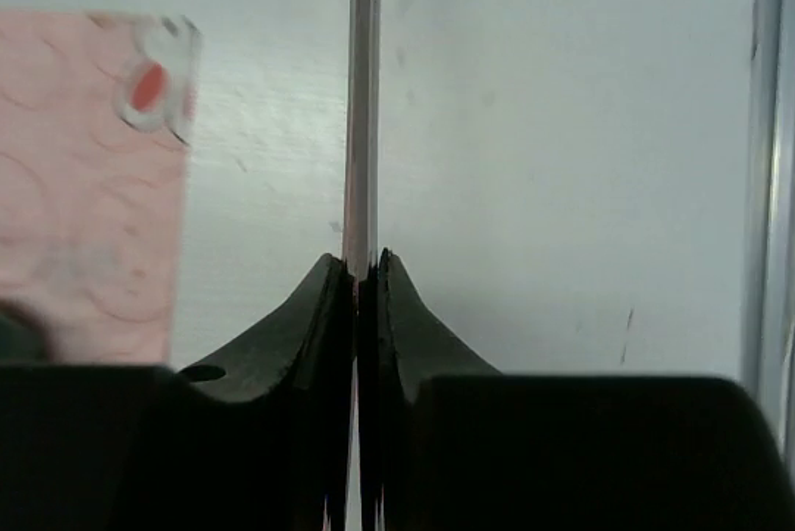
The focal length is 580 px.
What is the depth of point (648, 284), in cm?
26.7
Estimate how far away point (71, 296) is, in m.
0.258
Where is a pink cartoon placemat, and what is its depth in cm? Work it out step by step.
Position in the image: (53, 116)
Opposite edges: (41, 324), (58, 13)
Apparent span = sqrt((58 - 41)**2 + (324 - 13)**2) = 311 px
Real span ~ 14.2 cm
Depth = focal length * real span / apparent span = 580 * 14.2 / 311 = 26.5 cm
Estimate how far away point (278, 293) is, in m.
0.262
